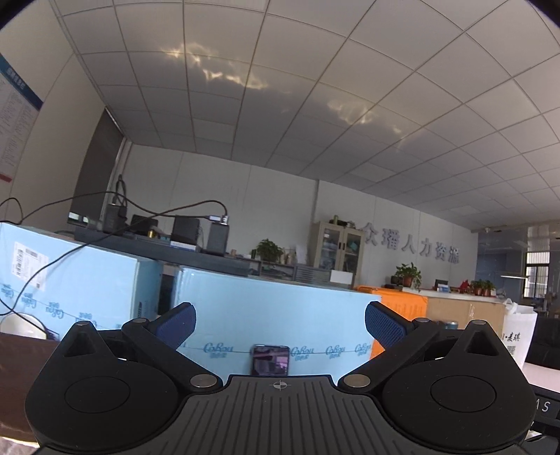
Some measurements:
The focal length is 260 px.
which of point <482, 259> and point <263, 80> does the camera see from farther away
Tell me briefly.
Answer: point <482, 259>
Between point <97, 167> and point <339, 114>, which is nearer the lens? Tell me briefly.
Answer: Point <339, 114>, by the look of it.
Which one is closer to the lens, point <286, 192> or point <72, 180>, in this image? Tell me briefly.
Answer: Point <72, 180>, I think.
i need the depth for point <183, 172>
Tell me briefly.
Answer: Around 12.8 feet.
